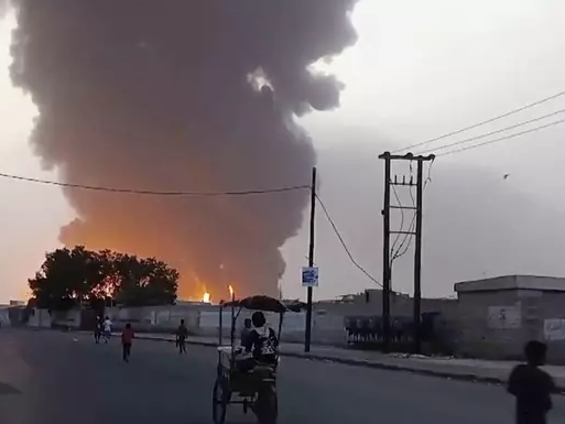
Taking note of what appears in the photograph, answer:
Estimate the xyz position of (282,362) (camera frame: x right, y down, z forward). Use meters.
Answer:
(0.00, 5.16, 35.53)

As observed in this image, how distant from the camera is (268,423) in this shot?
13193mm

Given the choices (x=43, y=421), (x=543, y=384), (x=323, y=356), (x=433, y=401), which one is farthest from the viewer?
(x=323, y=356)

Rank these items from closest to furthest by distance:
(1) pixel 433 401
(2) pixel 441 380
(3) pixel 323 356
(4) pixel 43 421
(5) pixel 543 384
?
1. (5) pixel 543 384
2. (4) pixel 43 421
3. (1) pixel 433 401
4. (2) pixel 441 380
5. (3) pixel 323 356

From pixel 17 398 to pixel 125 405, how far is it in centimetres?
255

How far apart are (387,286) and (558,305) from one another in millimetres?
9504

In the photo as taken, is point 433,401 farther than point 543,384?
Yes

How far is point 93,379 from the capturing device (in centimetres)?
2415

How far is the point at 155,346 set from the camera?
50230mm

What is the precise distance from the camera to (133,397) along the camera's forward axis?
19.1m

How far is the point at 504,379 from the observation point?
86.4 ft

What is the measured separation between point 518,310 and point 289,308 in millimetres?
21592

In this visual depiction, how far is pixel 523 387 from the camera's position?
8.62m

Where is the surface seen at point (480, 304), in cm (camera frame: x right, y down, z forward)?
(775, 362, 4065)

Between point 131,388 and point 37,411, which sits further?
point 131,388

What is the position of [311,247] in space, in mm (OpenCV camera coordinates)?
(1260, 1552, 45698)

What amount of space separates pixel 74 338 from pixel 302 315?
13583mm

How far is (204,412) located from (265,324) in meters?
2.66

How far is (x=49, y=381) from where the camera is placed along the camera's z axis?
23.1 meters

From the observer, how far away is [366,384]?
2397cm

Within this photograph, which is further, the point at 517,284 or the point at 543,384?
the point at 517,284

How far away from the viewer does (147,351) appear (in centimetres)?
4230

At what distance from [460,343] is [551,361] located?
795cm
